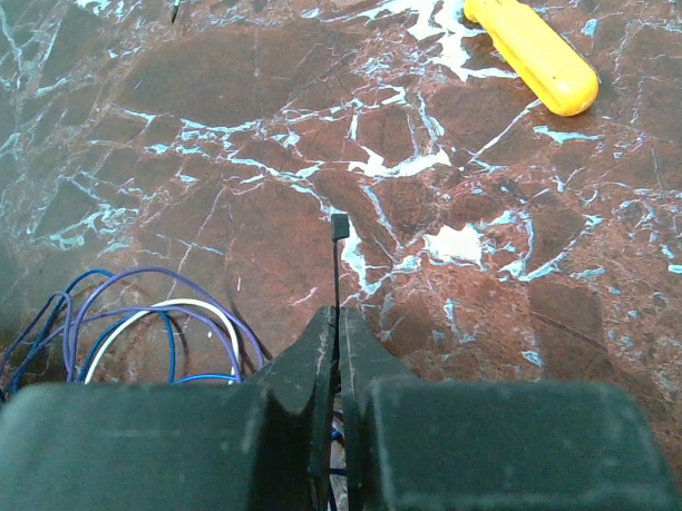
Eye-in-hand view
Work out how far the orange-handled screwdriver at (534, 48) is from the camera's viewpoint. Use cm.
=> I'd say 16.2 cm.
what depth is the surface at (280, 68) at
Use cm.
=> Roughly 23.2 cm from the viewpoint.
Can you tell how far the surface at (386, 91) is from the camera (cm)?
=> The camera is 19.8 cm from the surface at (386, 91).
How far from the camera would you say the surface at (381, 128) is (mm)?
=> 190 mm.
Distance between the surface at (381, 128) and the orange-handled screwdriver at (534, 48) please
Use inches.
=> Approximately 2.6 in.
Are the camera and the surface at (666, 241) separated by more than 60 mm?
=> yep
